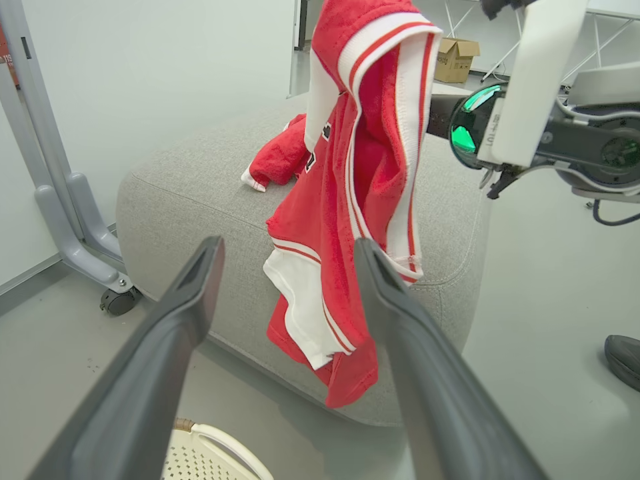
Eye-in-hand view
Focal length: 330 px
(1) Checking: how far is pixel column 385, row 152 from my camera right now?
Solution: around 20.3 cm
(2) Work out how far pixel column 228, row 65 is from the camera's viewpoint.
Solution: around 96.4 cm
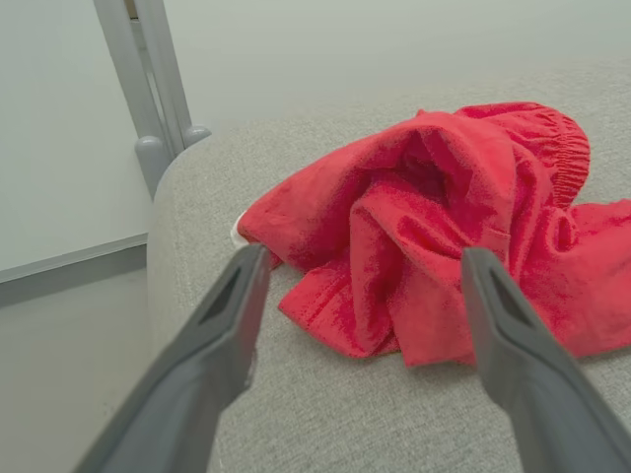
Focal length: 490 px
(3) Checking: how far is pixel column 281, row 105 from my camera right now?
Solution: around 74.9 cm
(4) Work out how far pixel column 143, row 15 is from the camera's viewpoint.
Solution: around 62.1 cm
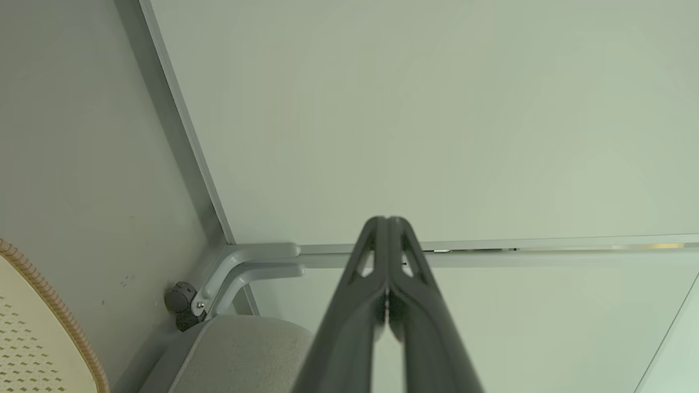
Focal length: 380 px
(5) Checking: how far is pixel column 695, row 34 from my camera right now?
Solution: around 57.7 cm
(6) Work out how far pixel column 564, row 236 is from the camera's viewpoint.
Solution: around 83.2 cm
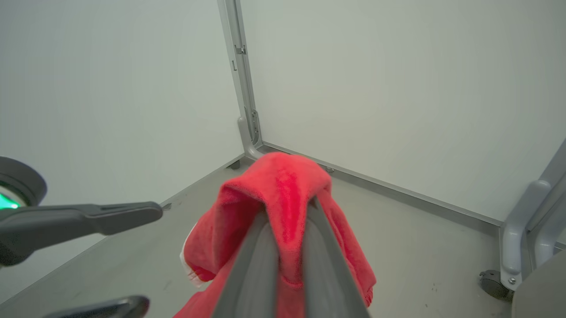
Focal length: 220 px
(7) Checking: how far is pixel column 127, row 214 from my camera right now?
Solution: around 12.9 cm
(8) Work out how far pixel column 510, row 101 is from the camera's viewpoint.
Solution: around 46.7 cm
